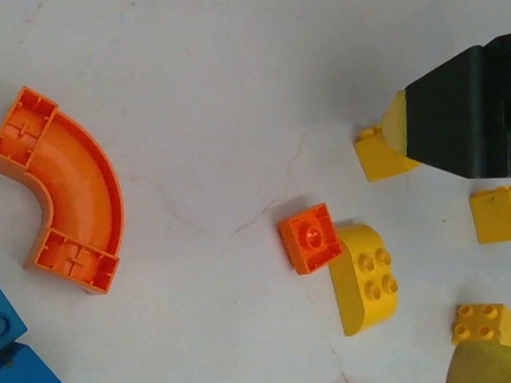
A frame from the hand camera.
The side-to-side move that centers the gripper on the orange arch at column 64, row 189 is 6 cm left.
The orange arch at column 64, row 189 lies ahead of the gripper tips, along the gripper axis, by 10 cm.
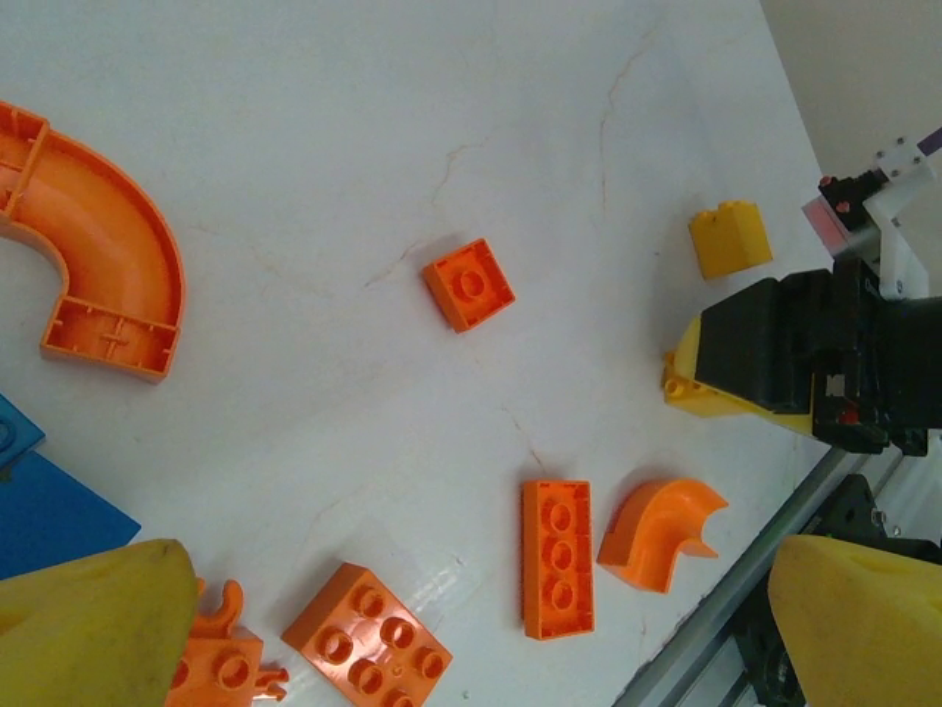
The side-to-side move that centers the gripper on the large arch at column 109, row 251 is 11 cm left.
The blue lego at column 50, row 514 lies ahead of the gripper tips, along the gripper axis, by 4 cm.
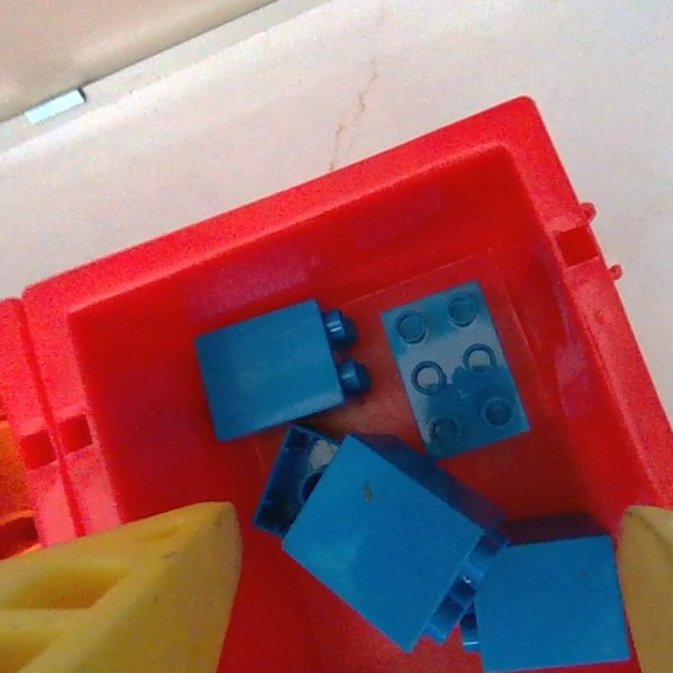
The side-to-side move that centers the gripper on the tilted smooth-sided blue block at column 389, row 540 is 1 cm left.
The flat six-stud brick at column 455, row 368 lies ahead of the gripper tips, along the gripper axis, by 8 cm.
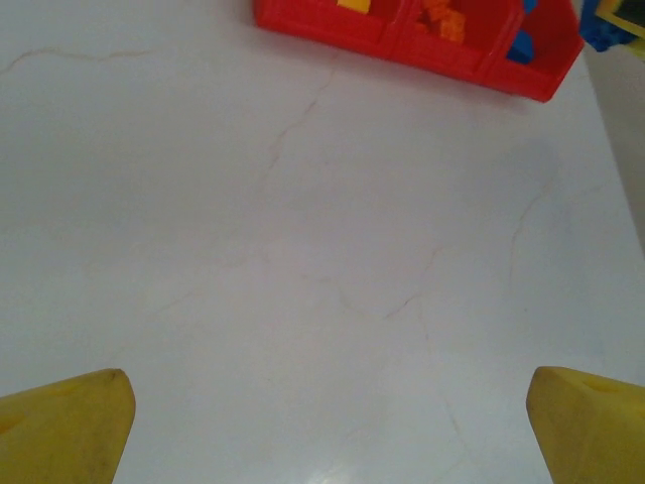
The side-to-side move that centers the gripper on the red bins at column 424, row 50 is 9 cm right.
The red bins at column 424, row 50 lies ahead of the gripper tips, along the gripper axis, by 32 cm.
